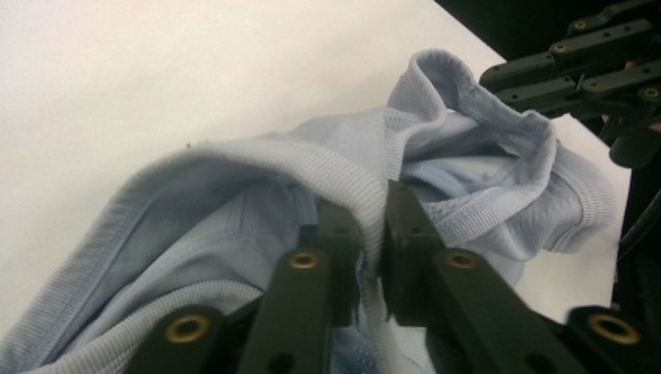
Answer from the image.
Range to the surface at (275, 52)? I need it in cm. 29.6 centimetres
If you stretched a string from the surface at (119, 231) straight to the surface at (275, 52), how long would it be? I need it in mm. 207 millimetres
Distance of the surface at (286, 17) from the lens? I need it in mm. 327 millimetres
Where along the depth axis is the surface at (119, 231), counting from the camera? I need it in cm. 14.9 centimetres
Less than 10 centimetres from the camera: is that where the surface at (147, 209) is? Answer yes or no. No
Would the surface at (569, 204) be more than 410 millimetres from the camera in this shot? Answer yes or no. No
